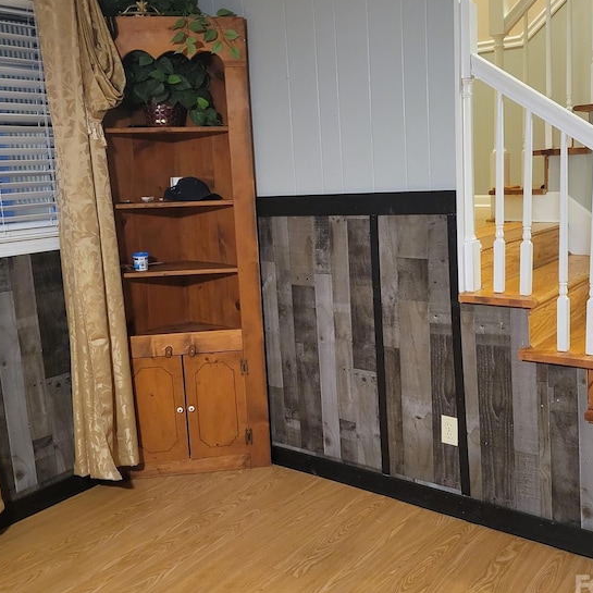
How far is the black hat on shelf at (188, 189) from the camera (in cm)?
322.1
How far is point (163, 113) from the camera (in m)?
3.17
